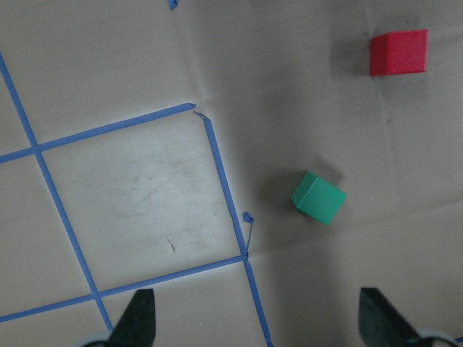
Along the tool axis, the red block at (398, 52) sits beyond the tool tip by 0.262 meters.
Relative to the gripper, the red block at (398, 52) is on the right.
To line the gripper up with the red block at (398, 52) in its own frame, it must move 0.175 meters up.
